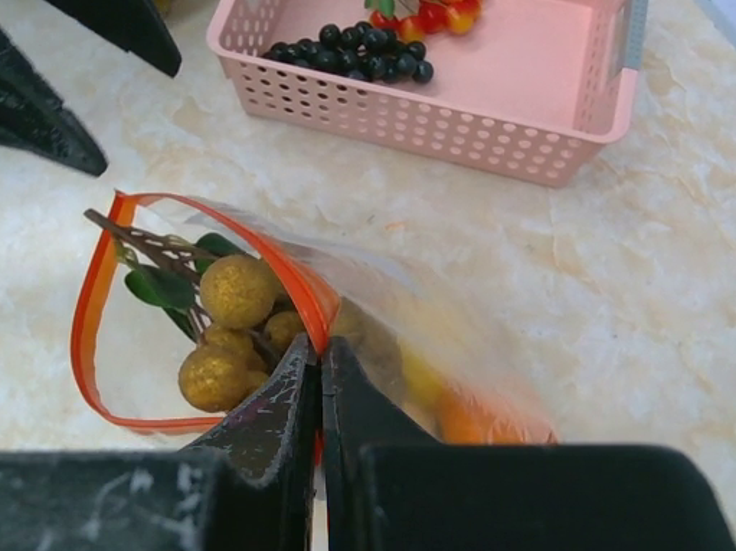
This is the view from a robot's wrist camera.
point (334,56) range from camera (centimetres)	43.8
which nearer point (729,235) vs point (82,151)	point (82,151)
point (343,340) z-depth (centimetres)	13.8
